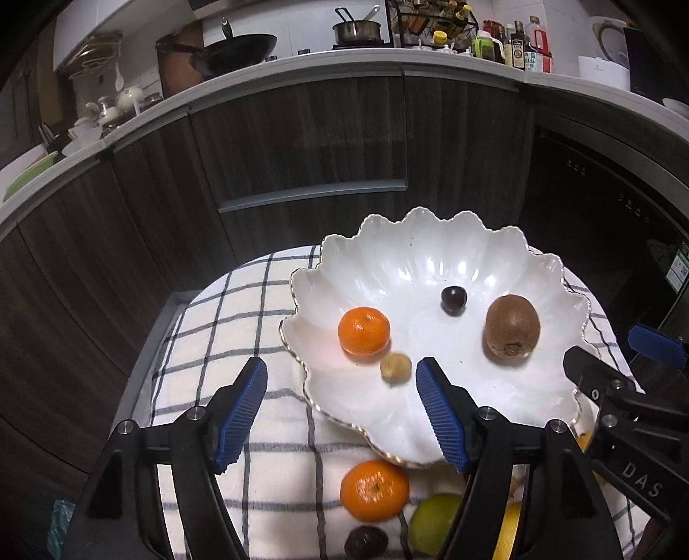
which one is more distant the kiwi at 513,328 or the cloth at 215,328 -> The cloth
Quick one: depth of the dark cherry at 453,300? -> 257 mm
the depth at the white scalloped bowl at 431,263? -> 314 mm
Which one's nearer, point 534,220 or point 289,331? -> Point 289,331
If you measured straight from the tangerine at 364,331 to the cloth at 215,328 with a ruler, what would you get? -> 190 mm
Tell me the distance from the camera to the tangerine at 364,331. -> 222 mm
